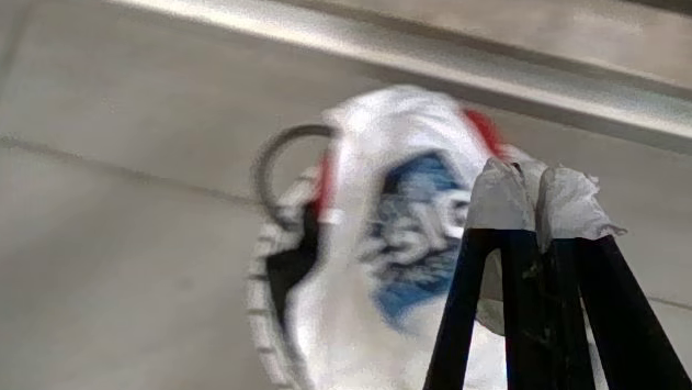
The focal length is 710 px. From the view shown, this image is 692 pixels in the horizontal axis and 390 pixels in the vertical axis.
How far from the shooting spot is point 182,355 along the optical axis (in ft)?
3.73

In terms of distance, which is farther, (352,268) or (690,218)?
(690,218)

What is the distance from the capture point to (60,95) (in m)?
1.24

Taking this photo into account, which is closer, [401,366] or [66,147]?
[401,366]

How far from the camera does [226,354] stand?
1123 millimetres

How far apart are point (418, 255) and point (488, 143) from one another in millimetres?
155

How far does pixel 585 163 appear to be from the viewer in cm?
107.2

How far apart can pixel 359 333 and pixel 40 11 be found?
0.88 meters

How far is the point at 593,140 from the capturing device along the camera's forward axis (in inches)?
42.57

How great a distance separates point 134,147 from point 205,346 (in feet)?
1.09

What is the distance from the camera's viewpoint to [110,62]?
4.039 feet

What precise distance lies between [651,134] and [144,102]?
2.620 feet

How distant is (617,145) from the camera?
107.3 cm

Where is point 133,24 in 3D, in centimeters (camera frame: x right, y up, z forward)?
(-33.4, 27.4, 123.8)

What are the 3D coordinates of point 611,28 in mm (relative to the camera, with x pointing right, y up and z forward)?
(325, 205, 836)

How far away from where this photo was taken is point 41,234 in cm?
120.8
